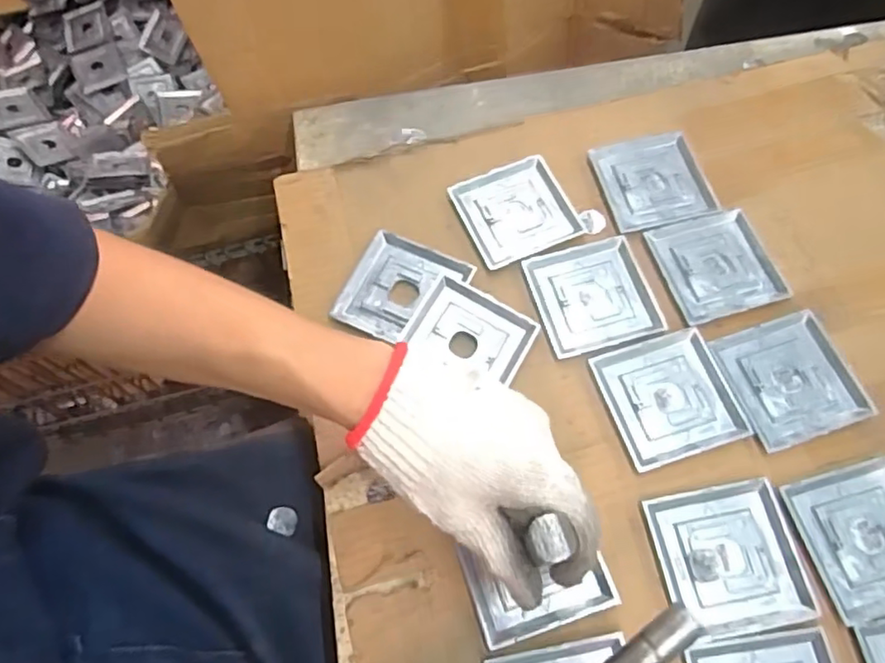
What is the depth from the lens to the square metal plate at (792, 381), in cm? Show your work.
Edges: (761, 324), (821, 436)
Real size across the line of sight ≈ 9.6 cm
Size in the image = √((821 − 761)² + (436 − 324)²) = 127 px
Focal length ≈ 610 px
Depth = focal length × real size / size in the image = 610 × 9.6 / 127 = 46.1 cm
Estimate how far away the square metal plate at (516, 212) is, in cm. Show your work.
Edges: (467, 231), (562, 191)
Real size across the line of sight ≈ 9.0 cm
Size in the image = √((562 − 467)² + (231 − 191)²) = 103 px
Depth = focal length × real size / size in the image = 610 × 9.0 / 103 = 53.3 cm
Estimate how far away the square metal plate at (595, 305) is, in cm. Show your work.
Edges: (538, 312), (646, 280)
Real size across the line of sight ≈ 9.1 cm
Size in the image = √((646 − 538)² + (312 − 280)²) = 113 px
Depth = focal length × real size / size in the image = 610 × 9.1 / 113 = 49.1 cm
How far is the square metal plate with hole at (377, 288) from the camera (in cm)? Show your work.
Edges: (371, 240), (470, 281)
Real size across the line of sight ≈ 8.8 cm
Size in the image = √((470 − 371)² + (281 − 240)²) = 107 px
Depth = focal length × real size / size in the image = 610 × 8.8 / 107 = 50.2 cm
